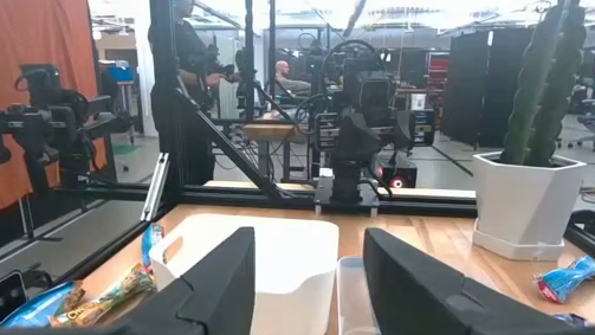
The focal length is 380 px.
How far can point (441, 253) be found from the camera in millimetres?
591

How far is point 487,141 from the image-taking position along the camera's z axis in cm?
472.0

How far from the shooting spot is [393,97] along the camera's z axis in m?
0.621

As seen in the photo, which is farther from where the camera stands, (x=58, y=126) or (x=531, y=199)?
(x=58, y=126)

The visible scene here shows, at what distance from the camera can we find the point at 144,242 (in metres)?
0.565

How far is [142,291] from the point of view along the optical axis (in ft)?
1.492

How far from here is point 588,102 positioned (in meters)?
4.763

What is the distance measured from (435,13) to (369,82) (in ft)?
13.674

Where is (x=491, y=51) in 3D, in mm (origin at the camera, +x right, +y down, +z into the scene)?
(2206, -1318, 4539)

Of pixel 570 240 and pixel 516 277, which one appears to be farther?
pixel 570 240

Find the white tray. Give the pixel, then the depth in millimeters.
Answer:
(282, 269), 501 millimeters

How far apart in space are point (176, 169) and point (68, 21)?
2.656 m

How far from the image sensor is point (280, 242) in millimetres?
496

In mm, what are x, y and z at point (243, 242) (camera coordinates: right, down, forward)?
(-13, 17, 89)

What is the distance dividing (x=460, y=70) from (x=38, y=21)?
4335 millimetres

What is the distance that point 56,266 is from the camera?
0.512 meters

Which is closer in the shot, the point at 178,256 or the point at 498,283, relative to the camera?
the point at 178,256

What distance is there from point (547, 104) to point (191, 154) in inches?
25.02
